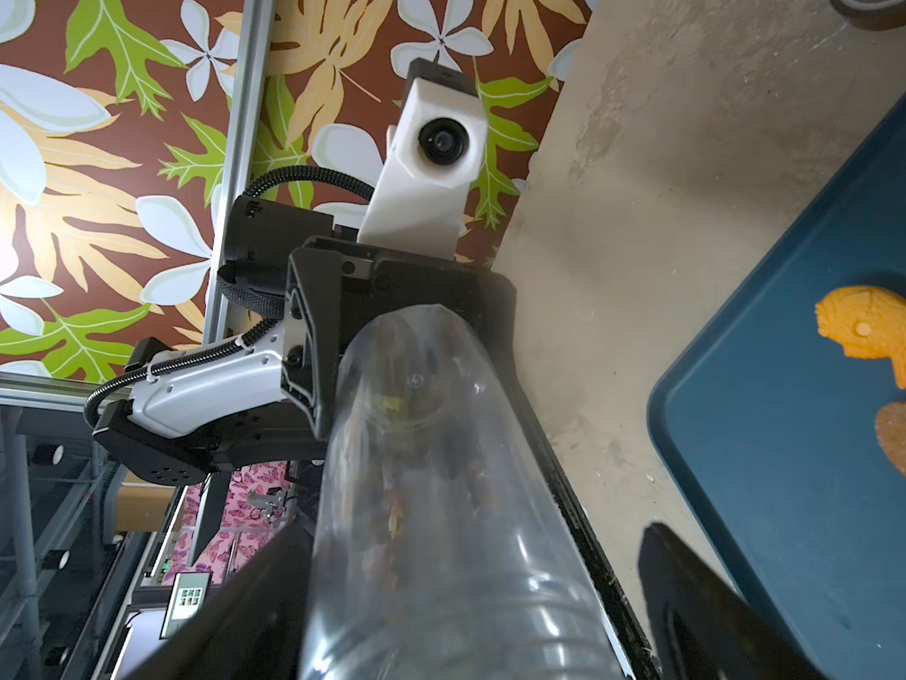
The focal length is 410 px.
Looking down the gripper's axis, the fingertips are behind the tray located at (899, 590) by 6 cm.
Aligning the fingers with the tray, as seen in the wrist camera, takes a vertical move of 11 cm down.
The left/right gap between the gripper fingers and the tray measures 20 cm to the right.
